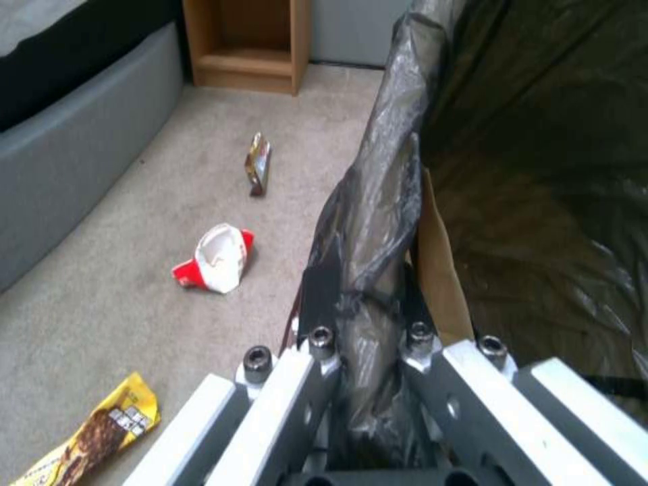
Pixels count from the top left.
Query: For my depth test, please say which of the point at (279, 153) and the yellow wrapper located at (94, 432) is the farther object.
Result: The point at (279, 153).
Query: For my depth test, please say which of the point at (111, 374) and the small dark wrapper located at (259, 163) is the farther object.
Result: The small dark wrapper located at (259, 163).
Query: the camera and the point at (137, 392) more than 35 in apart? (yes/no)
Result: No.
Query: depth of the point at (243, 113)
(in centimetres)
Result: 114.3 cm.
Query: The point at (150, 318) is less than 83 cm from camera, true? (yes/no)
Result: Yes.
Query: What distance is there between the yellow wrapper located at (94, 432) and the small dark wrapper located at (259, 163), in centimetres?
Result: 60.0 cm.
